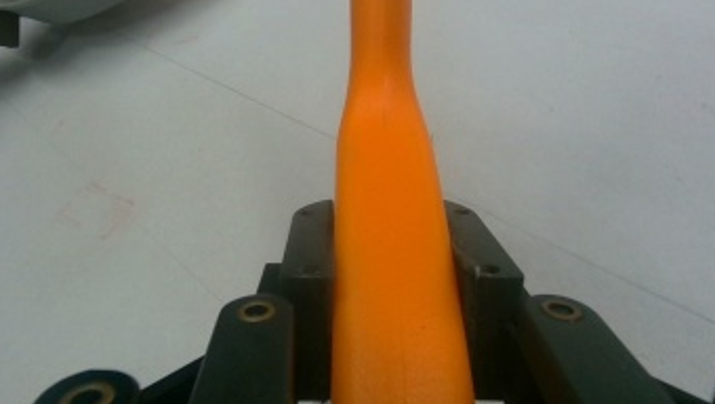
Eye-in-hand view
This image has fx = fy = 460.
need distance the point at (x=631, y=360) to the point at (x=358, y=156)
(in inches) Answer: 2.4 in.
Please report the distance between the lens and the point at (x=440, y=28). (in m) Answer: 0.256 m.
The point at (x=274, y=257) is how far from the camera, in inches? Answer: 7.6 in.
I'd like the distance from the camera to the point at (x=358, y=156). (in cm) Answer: 10.1 cm.
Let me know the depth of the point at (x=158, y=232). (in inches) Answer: 8.6 in.
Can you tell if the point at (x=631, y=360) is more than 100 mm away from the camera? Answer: No.
